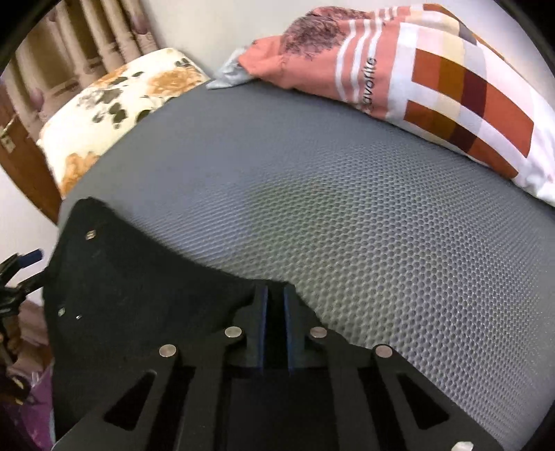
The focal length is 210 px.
[request] The pants @ (145, 295) is how far from the camera, in cm?
[reply] 13.1 cm
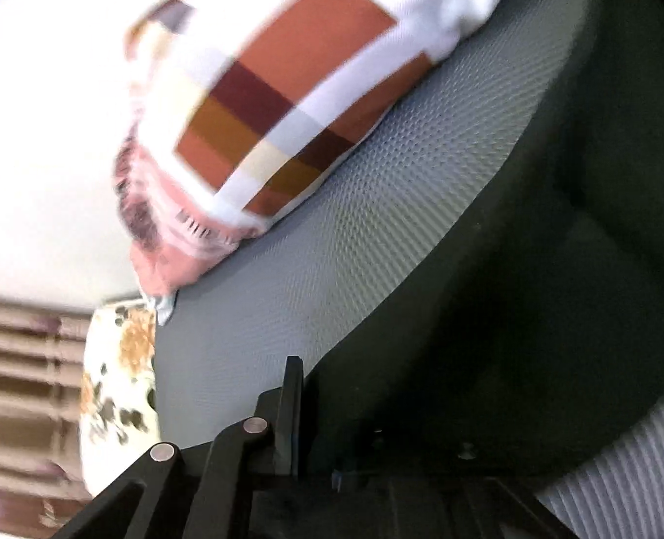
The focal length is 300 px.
[request] Point (197, 349) is how far from the camera, in cm?
[reply] 40.1 cm
